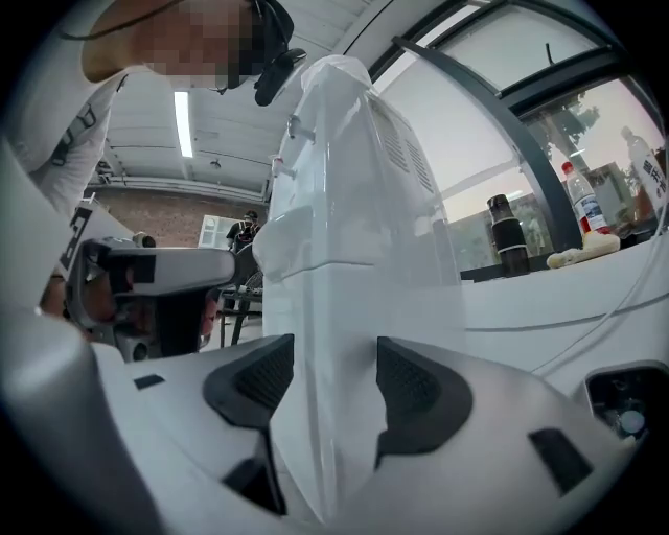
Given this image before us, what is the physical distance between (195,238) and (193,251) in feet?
11.91

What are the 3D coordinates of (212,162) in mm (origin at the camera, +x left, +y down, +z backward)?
(1983, -1670, -1947)

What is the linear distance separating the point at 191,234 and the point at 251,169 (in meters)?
1.76

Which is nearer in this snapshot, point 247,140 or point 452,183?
point 452,183

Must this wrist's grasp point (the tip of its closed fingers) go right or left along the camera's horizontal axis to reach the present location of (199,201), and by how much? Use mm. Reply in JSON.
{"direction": "left", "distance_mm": 2880}

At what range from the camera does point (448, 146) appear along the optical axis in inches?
22.19

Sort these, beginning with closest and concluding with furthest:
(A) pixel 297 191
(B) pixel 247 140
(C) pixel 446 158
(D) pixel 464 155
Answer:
(A) pixel 297 191 → (D) pixel 464 155 → (C) pixel 446 158 → (B) pixel 247 140

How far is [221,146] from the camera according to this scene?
6.643 feet

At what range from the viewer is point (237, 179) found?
9.487 ft

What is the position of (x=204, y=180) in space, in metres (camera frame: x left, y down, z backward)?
(2.864, -1.865, -2.676)

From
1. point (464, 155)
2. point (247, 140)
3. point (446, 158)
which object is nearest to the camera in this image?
point (464, 155)

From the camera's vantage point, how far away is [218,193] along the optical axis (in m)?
2.77

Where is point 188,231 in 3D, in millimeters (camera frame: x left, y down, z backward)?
(2895, -663, -2472)

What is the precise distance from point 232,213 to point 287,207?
11.712 feet

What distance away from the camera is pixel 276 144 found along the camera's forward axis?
223.4 cm

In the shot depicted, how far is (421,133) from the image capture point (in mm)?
680

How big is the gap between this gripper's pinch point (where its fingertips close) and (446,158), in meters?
0.92

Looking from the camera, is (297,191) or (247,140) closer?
(297,191)

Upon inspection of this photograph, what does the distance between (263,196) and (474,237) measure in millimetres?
3662

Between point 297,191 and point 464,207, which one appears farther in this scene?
point 464,207

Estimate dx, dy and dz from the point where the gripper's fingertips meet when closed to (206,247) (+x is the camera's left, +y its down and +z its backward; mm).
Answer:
(2331, -375, -2334)

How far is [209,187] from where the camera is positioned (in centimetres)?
252.0

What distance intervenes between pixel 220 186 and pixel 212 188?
0.599ft

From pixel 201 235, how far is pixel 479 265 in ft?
11.86

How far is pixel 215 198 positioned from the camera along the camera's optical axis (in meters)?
2.87

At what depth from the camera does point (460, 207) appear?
563mm
